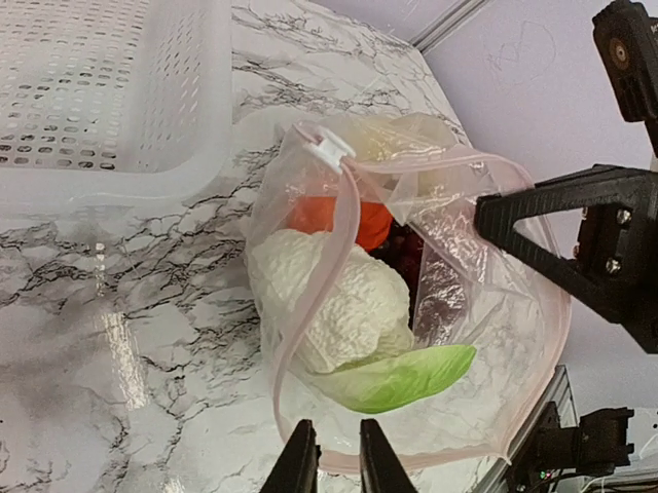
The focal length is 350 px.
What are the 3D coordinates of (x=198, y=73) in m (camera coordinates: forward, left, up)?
(0.156, 0.072, 0.094)

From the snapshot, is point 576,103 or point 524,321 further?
point 576,103

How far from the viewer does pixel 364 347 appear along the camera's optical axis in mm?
146

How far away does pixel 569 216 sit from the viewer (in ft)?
1.668

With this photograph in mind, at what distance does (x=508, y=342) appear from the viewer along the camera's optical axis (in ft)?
0.483

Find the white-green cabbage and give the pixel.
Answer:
[329,293]

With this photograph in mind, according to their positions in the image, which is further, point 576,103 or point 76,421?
point 576,103

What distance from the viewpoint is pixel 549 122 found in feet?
1.661

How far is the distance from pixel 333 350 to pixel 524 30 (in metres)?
0.683

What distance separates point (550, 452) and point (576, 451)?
0.042 m

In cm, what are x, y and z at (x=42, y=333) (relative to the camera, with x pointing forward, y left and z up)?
(14.6, 16.7, -4.6)

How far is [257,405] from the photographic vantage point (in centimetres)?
21.2

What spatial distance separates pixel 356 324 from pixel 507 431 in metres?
0.100

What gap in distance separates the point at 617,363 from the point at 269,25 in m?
0.775

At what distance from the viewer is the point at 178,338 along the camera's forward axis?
0.197m

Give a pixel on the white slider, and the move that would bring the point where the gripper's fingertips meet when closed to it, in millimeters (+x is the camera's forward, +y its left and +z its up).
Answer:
(331, 149), offset (12, 2, 86)

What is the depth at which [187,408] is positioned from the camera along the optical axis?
0.184 metres

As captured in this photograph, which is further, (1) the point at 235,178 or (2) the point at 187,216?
(1) the point at 235,178

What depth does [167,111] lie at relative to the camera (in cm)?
18.1
